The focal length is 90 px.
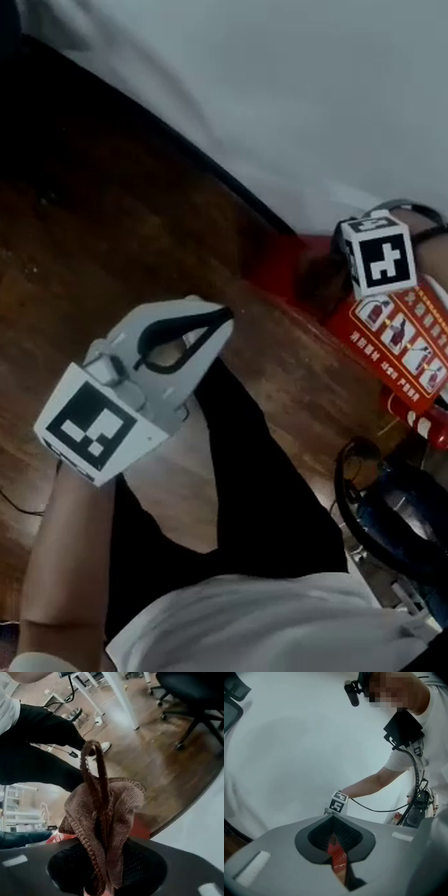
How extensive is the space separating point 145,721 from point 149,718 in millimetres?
47

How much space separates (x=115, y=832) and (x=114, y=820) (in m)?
0.012

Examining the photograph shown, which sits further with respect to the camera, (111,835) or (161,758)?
(161,758)

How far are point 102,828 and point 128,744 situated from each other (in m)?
0.804

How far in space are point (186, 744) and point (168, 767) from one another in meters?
0.245

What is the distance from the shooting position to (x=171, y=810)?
19.69 inches

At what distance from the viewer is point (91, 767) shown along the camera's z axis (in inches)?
35.59

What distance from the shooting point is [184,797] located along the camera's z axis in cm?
47.7

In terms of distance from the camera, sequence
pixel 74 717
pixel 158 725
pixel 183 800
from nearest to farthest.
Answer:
pixel 183 800 < pixel 158 725 < pixel 74 717

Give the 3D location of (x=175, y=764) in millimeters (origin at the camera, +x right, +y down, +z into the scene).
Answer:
(448, -150, 548)

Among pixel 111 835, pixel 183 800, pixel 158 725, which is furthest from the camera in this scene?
pixel 158 725

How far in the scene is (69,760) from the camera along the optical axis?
44.97 inches

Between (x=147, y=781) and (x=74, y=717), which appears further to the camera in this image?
(x=74, y=717)

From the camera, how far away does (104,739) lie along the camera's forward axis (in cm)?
92.3

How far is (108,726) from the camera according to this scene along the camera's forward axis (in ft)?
3.096

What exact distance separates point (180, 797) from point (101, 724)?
45.26 inches

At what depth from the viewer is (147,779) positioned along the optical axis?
0.625 metres

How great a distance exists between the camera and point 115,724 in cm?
90.0

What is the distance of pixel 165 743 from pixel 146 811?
0.545 m

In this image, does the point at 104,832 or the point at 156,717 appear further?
the point at 156,717

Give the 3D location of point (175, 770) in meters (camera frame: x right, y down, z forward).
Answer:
(0.445, -0.103, 0.539)

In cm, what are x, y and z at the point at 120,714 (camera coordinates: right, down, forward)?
(10.1, -82.0, 90.2)

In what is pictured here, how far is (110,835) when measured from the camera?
77 mm
